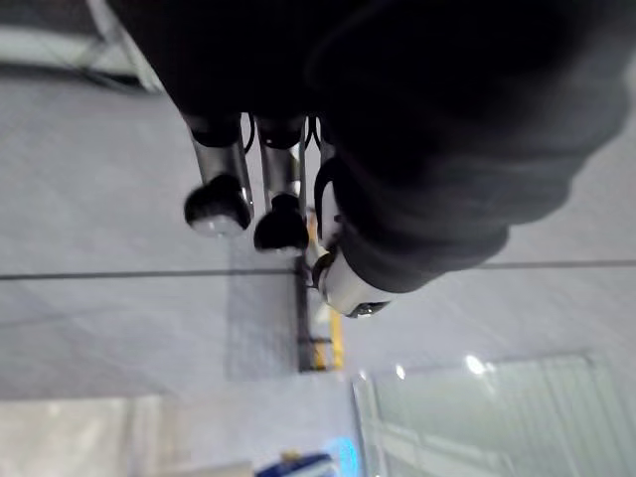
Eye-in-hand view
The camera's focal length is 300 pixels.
Question: Say whether the surface at <370, 378> sits closer to the lens than the surface at <417, 280> does.
[A] Yes
[B] No
Answer: [B] No

Question: Say whether the surface at <479, 354> sits closer to the lens than the surface at <312, 420> does.
[A] No
[B] Yes
Answer: [A] No

